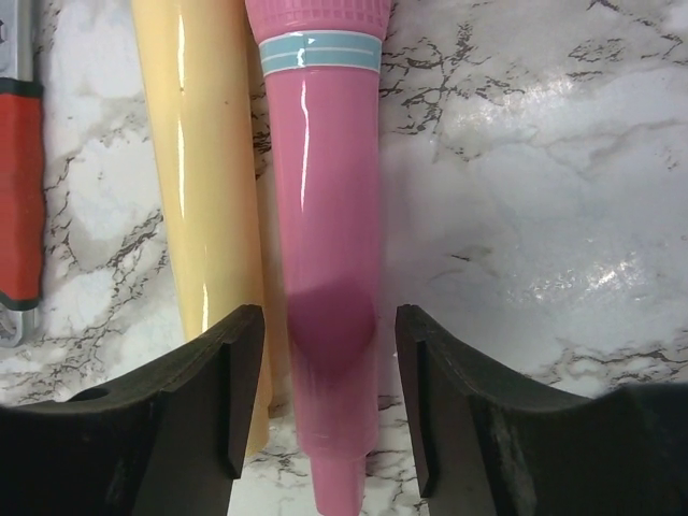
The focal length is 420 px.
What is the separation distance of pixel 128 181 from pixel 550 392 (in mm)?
184

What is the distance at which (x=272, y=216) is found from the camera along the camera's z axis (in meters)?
0.168

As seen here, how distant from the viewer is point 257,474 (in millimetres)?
203

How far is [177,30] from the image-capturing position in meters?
0.125

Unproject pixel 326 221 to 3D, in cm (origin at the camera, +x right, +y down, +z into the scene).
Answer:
(-0.6, -1.1, 12.7)

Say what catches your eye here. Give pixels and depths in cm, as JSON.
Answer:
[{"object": "yellow microphone", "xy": [210, 194], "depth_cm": 14.0}, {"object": "pink microphone", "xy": [323, 216], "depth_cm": 12.6}]

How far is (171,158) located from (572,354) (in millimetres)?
153

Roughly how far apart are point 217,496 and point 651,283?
144mm

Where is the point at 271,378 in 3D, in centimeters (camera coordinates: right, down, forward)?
(-3.2, 5.1, 18.1)

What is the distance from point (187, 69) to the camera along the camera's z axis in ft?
0.420

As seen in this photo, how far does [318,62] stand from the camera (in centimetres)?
11.3

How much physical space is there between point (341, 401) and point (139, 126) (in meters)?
0.141

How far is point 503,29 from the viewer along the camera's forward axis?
13.3 centimetres

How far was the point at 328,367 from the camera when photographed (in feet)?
0.465

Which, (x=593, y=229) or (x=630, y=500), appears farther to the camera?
(x=593, y=229)

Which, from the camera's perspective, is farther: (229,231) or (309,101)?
(229,231)

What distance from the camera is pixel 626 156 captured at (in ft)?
0.430

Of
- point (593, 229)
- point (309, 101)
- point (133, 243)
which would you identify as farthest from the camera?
point (133, 243)
